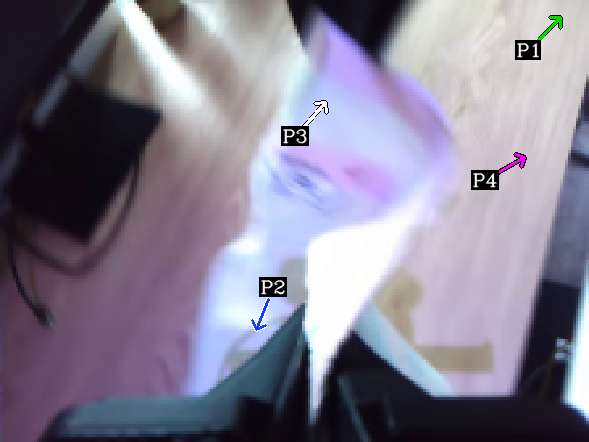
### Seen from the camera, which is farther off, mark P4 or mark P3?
mark P4

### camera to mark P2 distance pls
about 372 mm

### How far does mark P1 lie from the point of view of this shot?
about 409 mm

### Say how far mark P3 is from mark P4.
about 305 mm

